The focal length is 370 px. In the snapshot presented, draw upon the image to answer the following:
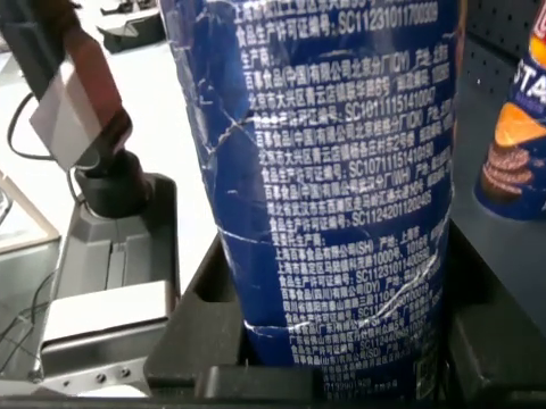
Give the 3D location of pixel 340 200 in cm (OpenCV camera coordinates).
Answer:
(1.1, -0.1, 6.0)

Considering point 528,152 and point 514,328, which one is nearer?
point 514,328

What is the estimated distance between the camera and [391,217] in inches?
2.45

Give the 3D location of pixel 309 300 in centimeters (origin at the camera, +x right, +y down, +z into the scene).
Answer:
(0.7, 1.7, 6.8)

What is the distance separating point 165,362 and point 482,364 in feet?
0.20

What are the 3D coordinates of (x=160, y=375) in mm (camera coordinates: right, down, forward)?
(-21, 32, 72)

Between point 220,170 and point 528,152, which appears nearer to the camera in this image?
point 220,170

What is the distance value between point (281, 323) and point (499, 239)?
28.6cm

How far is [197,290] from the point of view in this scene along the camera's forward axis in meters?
0.09

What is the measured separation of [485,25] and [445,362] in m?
0.48

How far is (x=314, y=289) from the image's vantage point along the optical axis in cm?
6.7

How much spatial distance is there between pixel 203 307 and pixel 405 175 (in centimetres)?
5.3

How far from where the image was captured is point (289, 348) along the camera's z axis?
74 millimetres

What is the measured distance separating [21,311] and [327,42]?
5.701 ft

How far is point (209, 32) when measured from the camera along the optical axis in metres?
0.05

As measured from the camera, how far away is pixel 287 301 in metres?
0.07

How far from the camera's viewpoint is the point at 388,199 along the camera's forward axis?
0.200 feet

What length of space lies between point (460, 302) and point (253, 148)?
0.06 m

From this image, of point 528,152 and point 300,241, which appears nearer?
point 300,241

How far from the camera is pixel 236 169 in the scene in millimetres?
62

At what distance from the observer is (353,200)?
6.0cm
